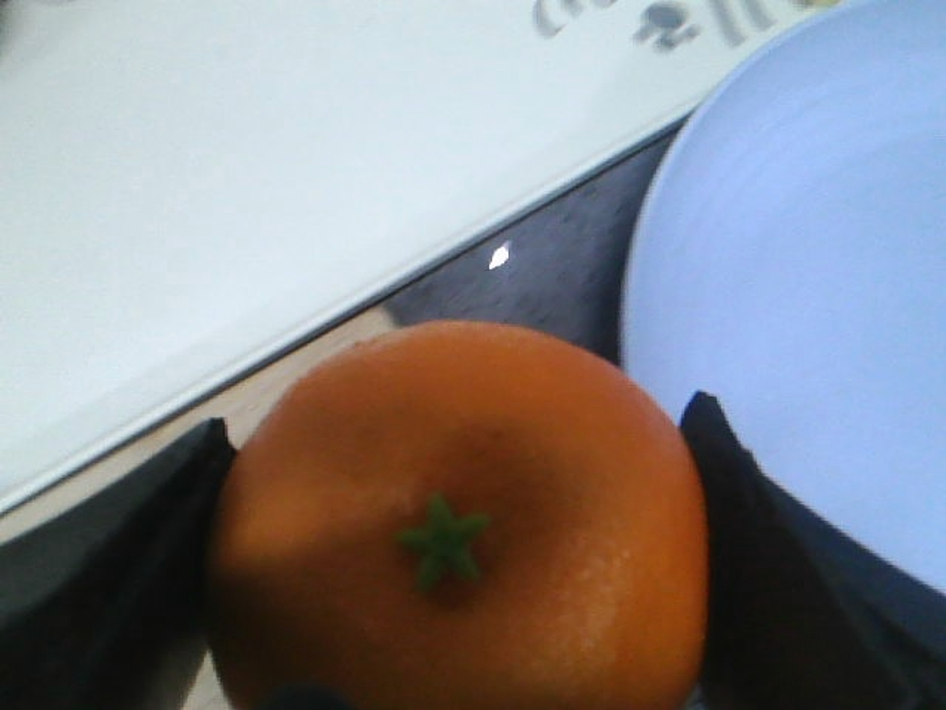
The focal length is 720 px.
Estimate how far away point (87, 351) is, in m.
0.205
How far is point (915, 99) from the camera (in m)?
0.227
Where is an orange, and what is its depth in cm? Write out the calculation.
Location: (494, 432)
Edges: (219, 515), (704, 515)
Span in pixels = 704 - 219 = 485 px
Physical span ≈ 6.3 cm
Depth = focal length * physical span / span in pixels = 720 * 6.3 / 485 = 9.4 cm
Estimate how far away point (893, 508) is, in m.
0.194
